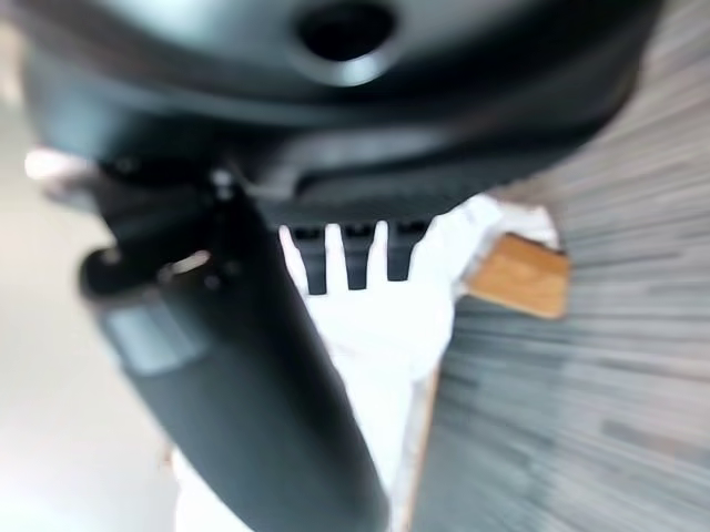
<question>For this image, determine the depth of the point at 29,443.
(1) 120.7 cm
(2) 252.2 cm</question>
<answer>(1) 120.7 cm</answer>
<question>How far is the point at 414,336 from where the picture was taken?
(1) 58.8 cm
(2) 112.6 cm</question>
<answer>(1) 58.8 cm</answer>
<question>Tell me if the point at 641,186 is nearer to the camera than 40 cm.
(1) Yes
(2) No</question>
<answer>(2) No</answer>
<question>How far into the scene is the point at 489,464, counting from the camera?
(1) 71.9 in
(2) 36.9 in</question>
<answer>(2) 36.9 in</answer>
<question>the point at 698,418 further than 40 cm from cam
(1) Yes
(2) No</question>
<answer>(1) Yes</answer>
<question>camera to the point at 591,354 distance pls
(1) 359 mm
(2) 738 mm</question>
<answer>(2) 738 mm</answer>
